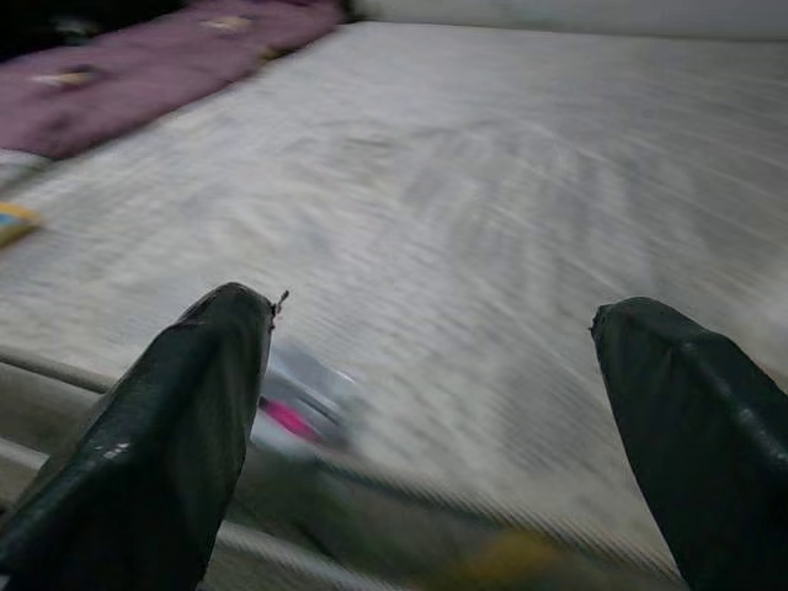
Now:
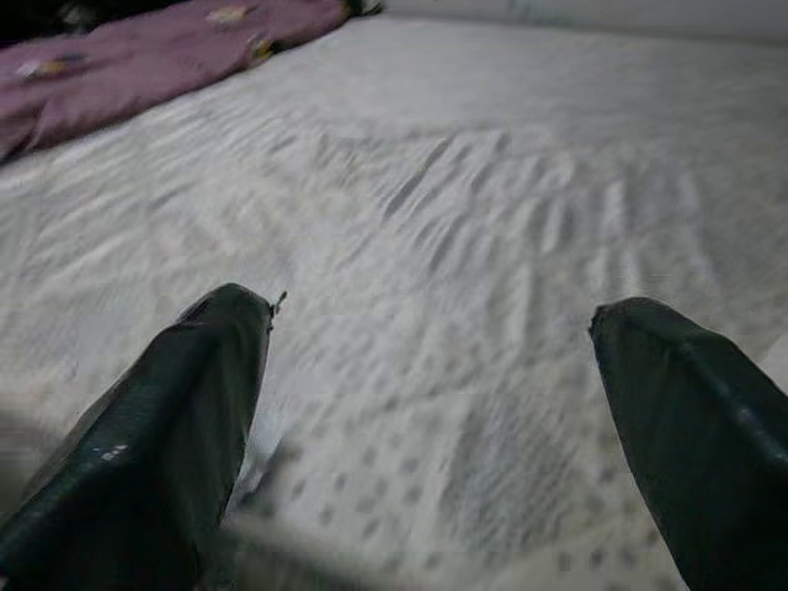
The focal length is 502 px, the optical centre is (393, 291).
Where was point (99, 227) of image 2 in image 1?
[142, 224]
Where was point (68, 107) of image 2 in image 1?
[90, 116]
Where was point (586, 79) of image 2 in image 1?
[577, 78]
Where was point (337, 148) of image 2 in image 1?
[352, 146]
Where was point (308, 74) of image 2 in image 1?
[313, 78]
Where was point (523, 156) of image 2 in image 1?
[527, 151]
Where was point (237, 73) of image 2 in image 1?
[243, 79]
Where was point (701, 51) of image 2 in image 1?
[682, 49]
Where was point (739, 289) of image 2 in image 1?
[731, 262]
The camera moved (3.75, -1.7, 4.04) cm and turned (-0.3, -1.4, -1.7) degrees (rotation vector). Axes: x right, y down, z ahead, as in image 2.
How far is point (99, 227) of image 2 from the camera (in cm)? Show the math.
In image 1: (142, 224)
Lens distortion: small
Without the rotation = (142, 224) rotated by (0.3, 1.4, 1.7) degrees = (159, 215)
Disparity in x = 159 − 99 = 60 px
Pixels from centre = 159 − 393 = -234 px
Depth = (focal length × move right − pixels from centre × move ahead) ÷ disparity = (502 × 3.75 − (-234) × 4.04) ÷ 60 = (1882.5 − (-945.36)) ÷ 60 = 2827.86 ÷ 60 = 47.1 cm
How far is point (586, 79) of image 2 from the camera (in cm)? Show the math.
In image 1: (577, 78)
Lens distortion: small
Without the rotation = (577, 78) rotated by (0.3, 1.4, 1.7) degrees = (598, 79)
Disparity in x = 598 − 586 = 12 px
Pixels from centre = 598 − 393 = 205 px
Depth = (focal length × move right − pixels from centre × move ahead) ÷ disparity = (502 × 3.75 − 205 × 4.04) ÷ 12 = (1882.5 − 828.2) ÷ 12 = 1054.3 ÷ 12 = 87.9 cm
